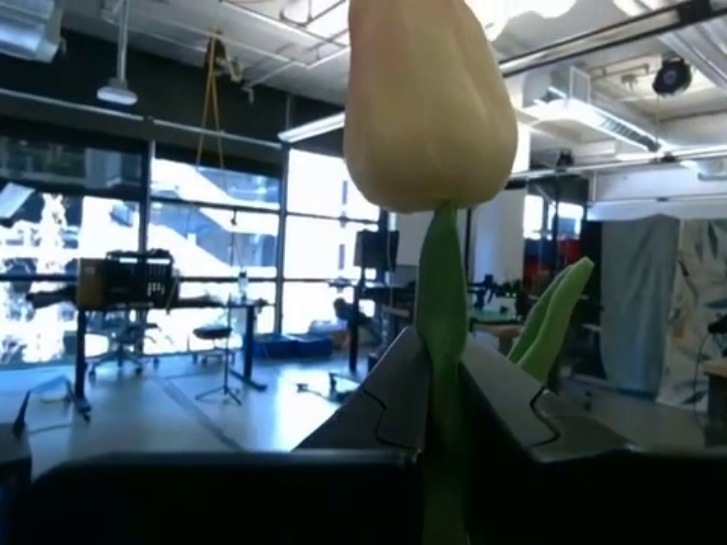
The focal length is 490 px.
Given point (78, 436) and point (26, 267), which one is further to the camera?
point (26, 267)

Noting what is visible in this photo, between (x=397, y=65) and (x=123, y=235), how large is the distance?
16.989 ft

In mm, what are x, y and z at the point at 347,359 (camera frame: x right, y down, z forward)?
(-158, 924, 5270)

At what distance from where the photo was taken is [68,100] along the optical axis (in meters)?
4.44

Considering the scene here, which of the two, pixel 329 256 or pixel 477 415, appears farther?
pixel 329 256

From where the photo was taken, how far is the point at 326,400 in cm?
403.5

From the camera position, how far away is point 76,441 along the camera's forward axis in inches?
123.19

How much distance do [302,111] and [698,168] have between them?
13.976 ft

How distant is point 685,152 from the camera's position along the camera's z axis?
15.330 feet

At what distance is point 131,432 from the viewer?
3.29 m

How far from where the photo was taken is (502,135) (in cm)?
9.0

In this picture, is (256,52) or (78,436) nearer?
(78,436)

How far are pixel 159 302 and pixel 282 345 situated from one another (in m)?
1.61

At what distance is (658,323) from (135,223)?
494.7cm

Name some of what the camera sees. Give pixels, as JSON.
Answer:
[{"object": "leaf", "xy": [552, 317]}]

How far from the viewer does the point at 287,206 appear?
546.6 centimetres

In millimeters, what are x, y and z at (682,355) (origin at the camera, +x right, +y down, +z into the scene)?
(2660, 689, 3900)

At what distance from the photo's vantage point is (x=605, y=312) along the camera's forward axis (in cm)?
465.0
